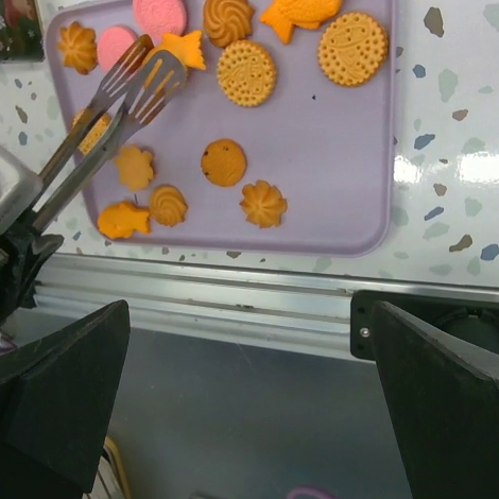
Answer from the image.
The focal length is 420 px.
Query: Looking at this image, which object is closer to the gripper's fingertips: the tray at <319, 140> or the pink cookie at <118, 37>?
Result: The tray.
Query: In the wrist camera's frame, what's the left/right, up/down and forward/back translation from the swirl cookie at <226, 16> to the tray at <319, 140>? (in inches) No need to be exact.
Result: 3in to the right, 3in down and 1in forward.
